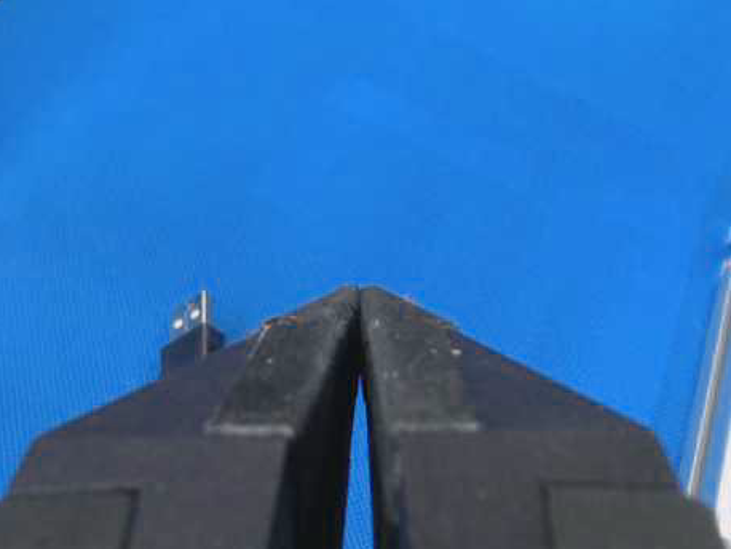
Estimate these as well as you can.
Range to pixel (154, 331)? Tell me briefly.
Along the camera's viewing axis, pixel (154, 331) is 0.274 metres out.
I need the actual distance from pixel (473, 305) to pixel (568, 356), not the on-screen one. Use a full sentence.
Measured in 3D, the distance from pixel (473, 305) to pixel (568, 356) is 0.031 metres.
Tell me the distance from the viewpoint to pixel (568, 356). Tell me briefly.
Looking through the camera, pixel (568, 356) is about 0.297 metres away.
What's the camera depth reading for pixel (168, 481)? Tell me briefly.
The camera's distance to pixel (168, 481) comes out to 0.075 metres.
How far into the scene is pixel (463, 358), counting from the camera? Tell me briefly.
The depth of pixel (463, 358) is 0.110 metres.
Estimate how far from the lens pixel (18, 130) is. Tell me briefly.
The camera is separated from pixel (18, 130) by 0.311 metres.
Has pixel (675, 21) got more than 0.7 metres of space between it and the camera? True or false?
false
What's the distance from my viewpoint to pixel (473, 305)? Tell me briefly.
The distance from the camera to pixel (473, 305) is 0.302 metres.
